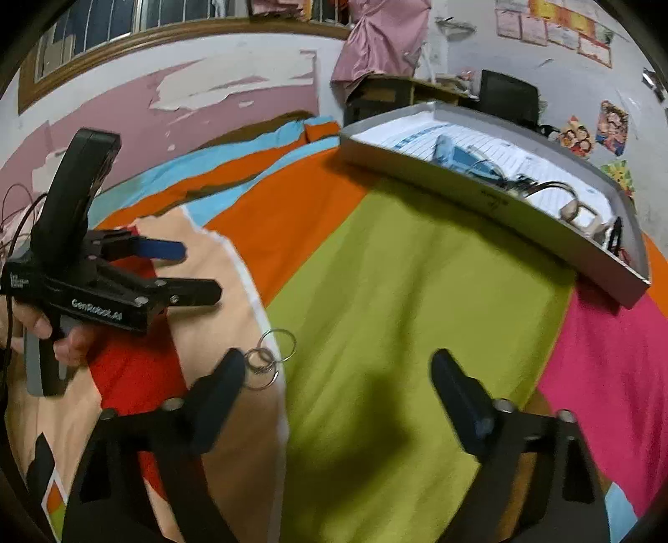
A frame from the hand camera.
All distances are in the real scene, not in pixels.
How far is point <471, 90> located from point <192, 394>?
2.139m

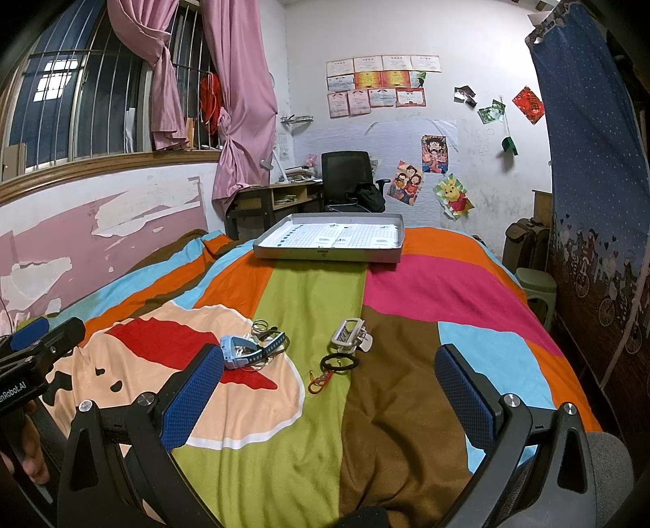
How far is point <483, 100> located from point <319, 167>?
1.807m

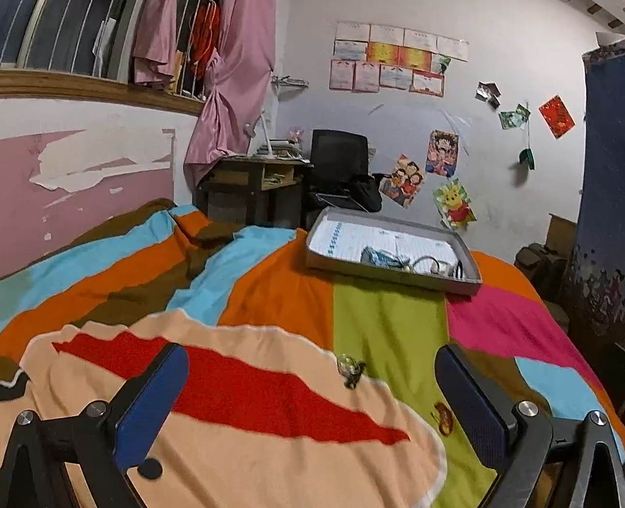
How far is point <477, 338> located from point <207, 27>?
1.730m

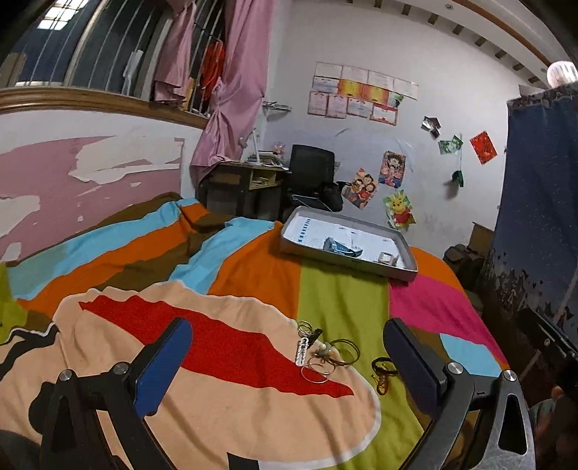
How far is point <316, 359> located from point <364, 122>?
2.400m

